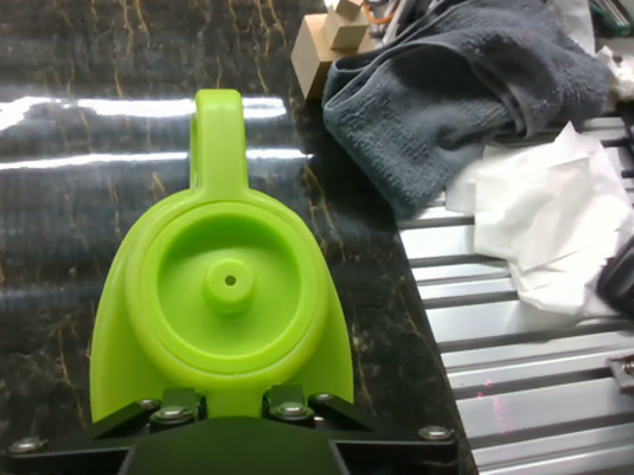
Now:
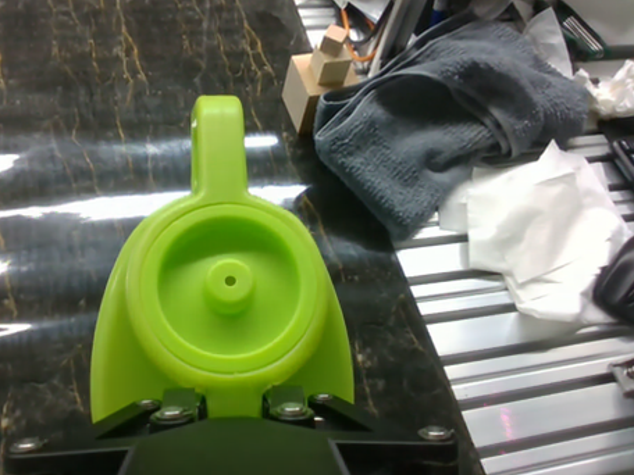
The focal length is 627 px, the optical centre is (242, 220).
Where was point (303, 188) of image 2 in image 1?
[308, 157]
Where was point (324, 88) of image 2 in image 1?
[337, 53]
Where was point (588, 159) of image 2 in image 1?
[604, 142]
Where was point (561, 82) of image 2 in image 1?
[583, 61]
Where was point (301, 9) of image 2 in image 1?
out of view
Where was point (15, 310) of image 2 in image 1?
[2, 276]
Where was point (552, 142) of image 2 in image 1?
[569, 124]
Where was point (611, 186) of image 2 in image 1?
[624, 173]
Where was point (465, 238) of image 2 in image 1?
[471, 220]
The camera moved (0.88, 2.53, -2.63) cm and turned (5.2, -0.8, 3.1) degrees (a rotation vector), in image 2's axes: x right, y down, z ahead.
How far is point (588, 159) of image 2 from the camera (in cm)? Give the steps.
Same point in image 1: (604, 142)
Lens distortion: small
With the camera's turn undone = (604, 142) rotated by (-5.2, 0.8, -3.1) degrees = (609, 179)
Shift in x = 609 − 588 = 21 px
Pixels from centre = 609 − 242 = 367 px
Depth = (focal length × move right − pixels from centre × move ahead) / shift = (627 × 0.88 − 367 × (-2.63)) / 21 = (551.76 − (-965.21)) / 21 = 1516.97 / 21 = 72.2 cm
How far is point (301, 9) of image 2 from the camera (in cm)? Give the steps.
Same point in image 1: out of view, so can't triangulate
Depth by eye ≈ 80.3 cm
